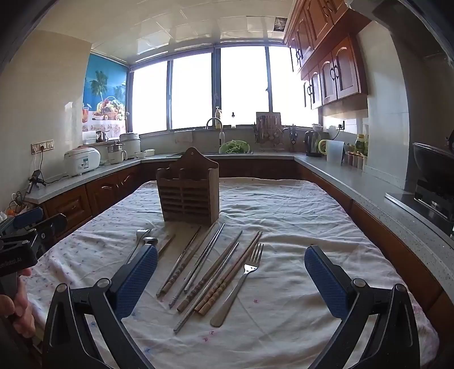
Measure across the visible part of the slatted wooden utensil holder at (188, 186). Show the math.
Real size ≈ 18.8 cm
Edges: (187, 150), (188, 222)
Size in the image = √((188 − 187)² + (222 − 150)²) = 72 px
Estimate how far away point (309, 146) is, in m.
1.349
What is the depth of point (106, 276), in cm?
22.6
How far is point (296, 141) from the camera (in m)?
1.667
